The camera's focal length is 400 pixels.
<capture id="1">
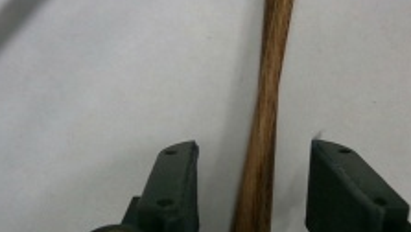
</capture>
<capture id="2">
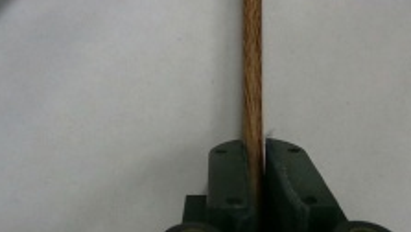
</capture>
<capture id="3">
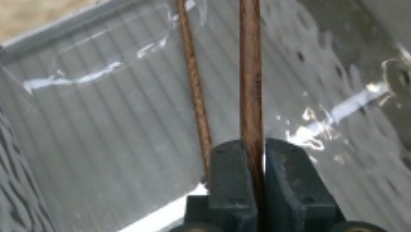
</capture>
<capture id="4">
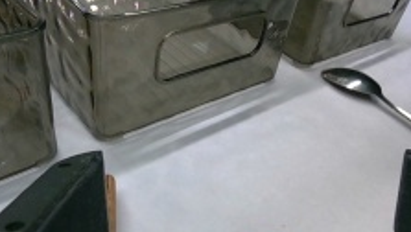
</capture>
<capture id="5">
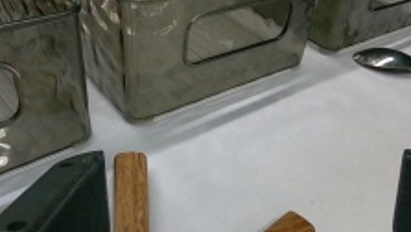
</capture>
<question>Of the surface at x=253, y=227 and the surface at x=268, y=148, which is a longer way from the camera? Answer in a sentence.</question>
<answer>Of the pair the surface at x=253, y=227 and the surface at x=268, y=148, the one farther out is the surface at x=268, y=148.</answer>
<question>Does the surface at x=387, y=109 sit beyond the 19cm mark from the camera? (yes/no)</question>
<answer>yes</answer>
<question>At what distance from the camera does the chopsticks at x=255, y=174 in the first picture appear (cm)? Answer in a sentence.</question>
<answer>The chopsticks at x=255, y=174 in the first picture has a depth from the camera of 11.4cm.</answer>
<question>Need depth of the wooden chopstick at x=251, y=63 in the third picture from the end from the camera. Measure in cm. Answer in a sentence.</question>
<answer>Relative to the camera, the wooden chopstick at x=251, y=63 in the third picture from the end sits at a depth of 10.1cm.</answer>
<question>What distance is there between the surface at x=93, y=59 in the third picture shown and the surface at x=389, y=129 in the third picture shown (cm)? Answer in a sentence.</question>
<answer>Measured point to point, the surface at x=93, y=59 in the third picture shown and the surface at x=389, y=129 in the third picture shown are 15.9cm apart.</answer>
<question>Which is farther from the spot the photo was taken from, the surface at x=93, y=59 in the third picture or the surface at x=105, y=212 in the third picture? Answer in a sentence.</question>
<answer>Between the surface at x=93, y=59 in the third picture and the surface at x=105, y=212 in the third picture, the more distant from the lens is the surface at x=93, y=59 in the third picture.</answer>
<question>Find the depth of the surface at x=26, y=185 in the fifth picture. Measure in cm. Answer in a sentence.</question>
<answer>From the look of it, the surface at x=26, y=185 in the fifth picture is 19.6cm from the camera.</answer>
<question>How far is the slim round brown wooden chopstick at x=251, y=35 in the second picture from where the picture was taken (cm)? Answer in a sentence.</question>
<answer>The distance from the camera to the slim round brown wooden chopstick at x=251, y=35 in the second picture is 12.2cm.</answer>
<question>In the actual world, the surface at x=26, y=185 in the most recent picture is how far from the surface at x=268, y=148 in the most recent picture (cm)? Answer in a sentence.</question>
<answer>The surface at x=26, y=185 in the most recent picture and the surface at x=268, y=148 in the most recent picture sit about 13.0cm from each other.</answer>
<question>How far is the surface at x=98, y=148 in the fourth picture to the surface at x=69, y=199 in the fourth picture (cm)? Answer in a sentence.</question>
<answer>The surface at x=98, y=148 in the fourth picture and the surface at x=69, y=199 in the fourth picture sit about 15.5cm from each other.</answer>
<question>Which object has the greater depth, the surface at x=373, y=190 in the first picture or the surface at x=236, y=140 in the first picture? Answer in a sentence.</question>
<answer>Depth comparison of the surface at x=373, y=190 in the first picture and the surface at x=236, y=140 in the first picture: the farther is the surface at x=236, y=140 in the first picture.</answer>
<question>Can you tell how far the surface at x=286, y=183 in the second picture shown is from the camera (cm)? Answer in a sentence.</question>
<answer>From the lens, the surface at x=286, y=183 in the second picture shown is about 7.9cm away.</answer>
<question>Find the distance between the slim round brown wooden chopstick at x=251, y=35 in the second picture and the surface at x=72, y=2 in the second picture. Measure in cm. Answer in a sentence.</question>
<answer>The Euclidean distance from the slim round brown wooden chopstick at x=251, y=35 in the second picture to the surface at x=72, y=2 in the second picture measures 5.2cm.</answer>
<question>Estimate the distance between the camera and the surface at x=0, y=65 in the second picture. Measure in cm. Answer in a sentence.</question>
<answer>The camera is separated from the surface at x=0, y=65 in the second picture by 11.0cm.</answer>
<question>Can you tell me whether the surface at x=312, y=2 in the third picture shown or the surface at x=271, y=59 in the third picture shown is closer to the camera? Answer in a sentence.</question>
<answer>Looking at the surface at x=312, y=2 in the third picture shown and the surface at x=271, y=59 in the third picture shown, what sits nearer the lens is the surface at x=312, y=2 in the third picture shown.</answer>
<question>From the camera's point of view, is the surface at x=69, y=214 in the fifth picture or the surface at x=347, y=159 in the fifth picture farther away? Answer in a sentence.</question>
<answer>Comparing the surface at x=347, y=159 in the fifth picture with the surface at x=69, y=214 in the fifth picture, the object at greater depth is the surface at x=347, y=159 in the fifth picture.</answer>
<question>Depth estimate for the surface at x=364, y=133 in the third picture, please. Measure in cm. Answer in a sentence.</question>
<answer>The distance from the camera to the surface at x=364, y=133 in the third picture is 18.9cm.</answer>
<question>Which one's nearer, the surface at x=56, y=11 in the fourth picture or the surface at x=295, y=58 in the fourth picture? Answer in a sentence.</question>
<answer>Of the surface at x=56, y=11 in the fourth picture and the surface at x=295, y=58 in the fourth picture, the one in front from the camera's view is the surface at x=56, y=11 in the fourth picture.</answer>
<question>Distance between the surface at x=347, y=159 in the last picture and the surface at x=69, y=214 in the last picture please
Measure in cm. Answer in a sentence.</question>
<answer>From the surface at x=347, y=159 in the last picture to the surface at x=69, y=214 in the last picture it is 19.1cm.</answer>
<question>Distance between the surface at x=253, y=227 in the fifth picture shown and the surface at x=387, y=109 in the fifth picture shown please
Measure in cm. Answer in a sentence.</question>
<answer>The estimated distance from the surface at x=387, y=109 in the fifth picture shown to the surface at x=253, y=227 in the fifth picture shown is 15.1cm.</answer>
